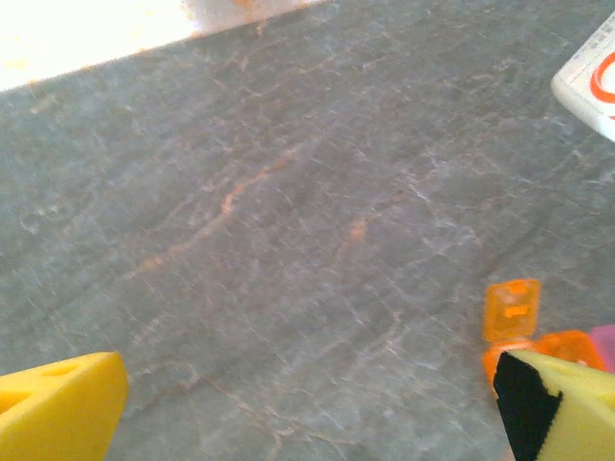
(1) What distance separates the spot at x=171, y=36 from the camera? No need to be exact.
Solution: 0.47 m or so.
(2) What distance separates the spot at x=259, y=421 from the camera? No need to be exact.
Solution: 0.23 m or so.
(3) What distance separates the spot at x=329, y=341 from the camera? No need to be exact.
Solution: 0.25 m or so.
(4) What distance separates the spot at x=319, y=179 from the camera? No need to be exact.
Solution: 0.33 m or so.
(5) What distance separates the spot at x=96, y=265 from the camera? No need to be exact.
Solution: 0.31 m or so.
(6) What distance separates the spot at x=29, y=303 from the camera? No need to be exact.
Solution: 0.29 m or so.
